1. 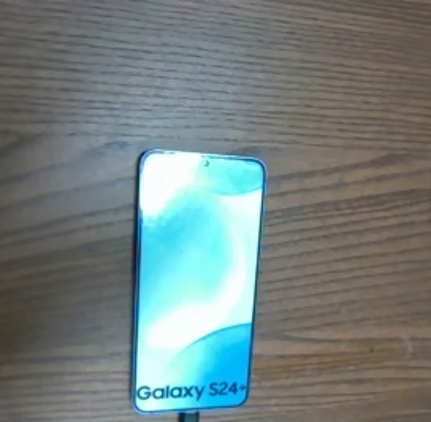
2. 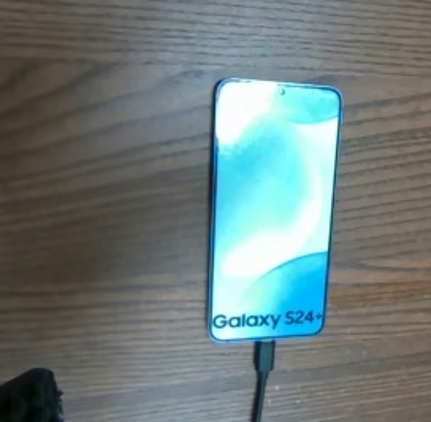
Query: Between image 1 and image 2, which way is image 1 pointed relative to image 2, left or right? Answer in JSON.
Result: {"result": "right"}
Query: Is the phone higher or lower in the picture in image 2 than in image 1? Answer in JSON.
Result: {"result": "higher"}
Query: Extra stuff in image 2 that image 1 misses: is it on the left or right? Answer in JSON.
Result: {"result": "left"}
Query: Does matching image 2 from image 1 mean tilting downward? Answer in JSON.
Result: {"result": "yes"}
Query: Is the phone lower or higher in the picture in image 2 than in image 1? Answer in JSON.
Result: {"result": "higher"}
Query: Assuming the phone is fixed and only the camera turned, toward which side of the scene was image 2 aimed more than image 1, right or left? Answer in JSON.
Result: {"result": "left"}
